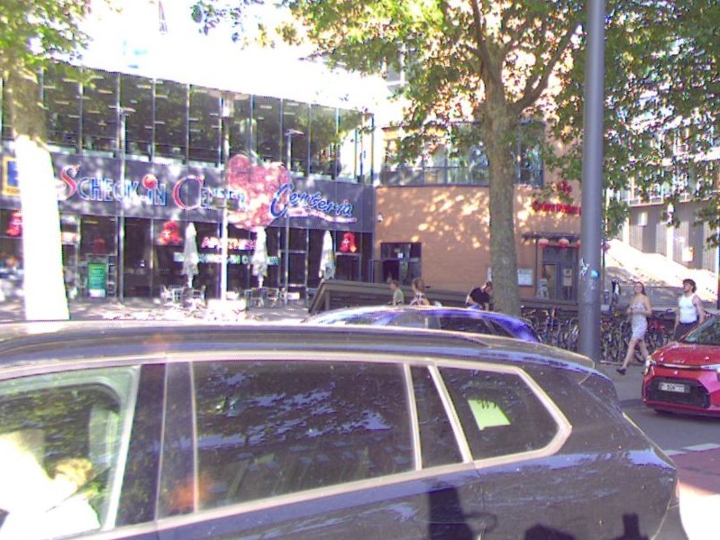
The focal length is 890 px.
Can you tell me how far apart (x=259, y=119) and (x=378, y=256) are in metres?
10.8

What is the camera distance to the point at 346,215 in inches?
1828

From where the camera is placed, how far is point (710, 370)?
1085 centimetres

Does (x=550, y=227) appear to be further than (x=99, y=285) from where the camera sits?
Yes

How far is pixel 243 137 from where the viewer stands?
46088 millimetres

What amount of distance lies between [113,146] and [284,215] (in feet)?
27.0

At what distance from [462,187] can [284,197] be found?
878 cm

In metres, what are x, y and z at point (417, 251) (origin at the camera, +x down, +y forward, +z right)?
(-0.97, 49.09, 3.26)

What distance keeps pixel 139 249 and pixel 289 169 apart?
324 inches

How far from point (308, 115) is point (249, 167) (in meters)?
4.02

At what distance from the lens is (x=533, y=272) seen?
44447mm

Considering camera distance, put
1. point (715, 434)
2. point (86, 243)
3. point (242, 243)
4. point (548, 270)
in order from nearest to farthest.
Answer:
point (715, 434)
point (86, 243)
point (242, 243)
point (548, 270)

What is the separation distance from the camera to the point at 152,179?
1650 inches

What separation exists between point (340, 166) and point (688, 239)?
39770mm

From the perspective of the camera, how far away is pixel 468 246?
4486 cm

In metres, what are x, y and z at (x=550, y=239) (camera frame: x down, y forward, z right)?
(-1.53, 44.72, 9.68)

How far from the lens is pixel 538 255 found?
44.6 m

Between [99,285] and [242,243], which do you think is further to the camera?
[242,243]

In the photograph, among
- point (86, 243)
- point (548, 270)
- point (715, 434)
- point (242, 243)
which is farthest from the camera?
point (548, 270)

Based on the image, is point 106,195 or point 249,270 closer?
point 106,195

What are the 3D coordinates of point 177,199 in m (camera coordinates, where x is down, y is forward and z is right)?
(-3.04, 42.42, -8.04)

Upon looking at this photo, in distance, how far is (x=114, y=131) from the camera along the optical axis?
41.0 meters

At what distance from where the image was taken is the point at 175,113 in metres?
51.3
